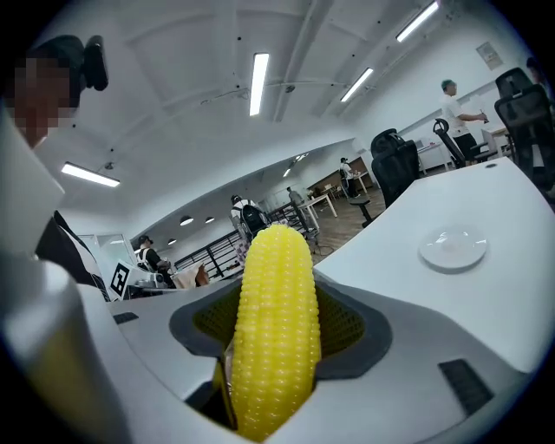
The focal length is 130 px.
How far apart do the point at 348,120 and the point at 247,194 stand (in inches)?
190.91

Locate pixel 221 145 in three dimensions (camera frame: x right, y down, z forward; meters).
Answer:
(-1.512, -1.910, 3.067)

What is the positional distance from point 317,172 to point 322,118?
222.1cm

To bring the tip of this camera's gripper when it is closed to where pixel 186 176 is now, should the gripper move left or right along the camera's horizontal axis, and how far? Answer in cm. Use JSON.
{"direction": "left", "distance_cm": 233.1}

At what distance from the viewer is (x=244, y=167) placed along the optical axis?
127.63 inches

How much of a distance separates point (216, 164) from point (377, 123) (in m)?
5.018

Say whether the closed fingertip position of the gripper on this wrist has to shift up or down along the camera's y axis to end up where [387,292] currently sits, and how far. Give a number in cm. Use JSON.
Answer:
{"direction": "down", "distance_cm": 8.6}

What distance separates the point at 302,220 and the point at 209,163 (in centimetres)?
287.4

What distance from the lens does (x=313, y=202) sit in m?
3.506

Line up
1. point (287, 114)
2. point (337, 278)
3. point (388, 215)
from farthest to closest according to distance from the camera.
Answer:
1. point (287, 114)
2. point (388, 215)
3. point (337, 278)

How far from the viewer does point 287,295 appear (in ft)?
0.217

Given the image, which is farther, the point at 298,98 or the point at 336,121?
the point at 336,121

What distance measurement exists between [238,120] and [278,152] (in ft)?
4.761

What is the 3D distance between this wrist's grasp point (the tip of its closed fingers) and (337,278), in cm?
27.1

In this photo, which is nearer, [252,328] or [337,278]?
[252,328]

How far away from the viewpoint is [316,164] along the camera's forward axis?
5.410m

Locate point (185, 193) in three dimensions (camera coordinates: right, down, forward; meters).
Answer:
(-2.317, -0.581, 2.829)

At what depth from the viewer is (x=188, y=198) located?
2851mm

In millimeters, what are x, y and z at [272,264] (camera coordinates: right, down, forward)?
(-4, 30, 81)

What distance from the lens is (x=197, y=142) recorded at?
2860mm

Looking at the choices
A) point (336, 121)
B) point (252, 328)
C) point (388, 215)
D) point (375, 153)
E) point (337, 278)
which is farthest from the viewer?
point (336, 121)

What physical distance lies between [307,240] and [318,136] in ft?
10.794

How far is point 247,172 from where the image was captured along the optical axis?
325.5 cm

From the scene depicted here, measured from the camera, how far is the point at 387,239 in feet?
1.082

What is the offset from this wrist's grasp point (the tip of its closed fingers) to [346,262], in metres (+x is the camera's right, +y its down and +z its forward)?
(0.205, 0.079, 0.240)

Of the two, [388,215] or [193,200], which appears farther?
[193,200]

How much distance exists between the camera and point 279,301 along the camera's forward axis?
0.065m
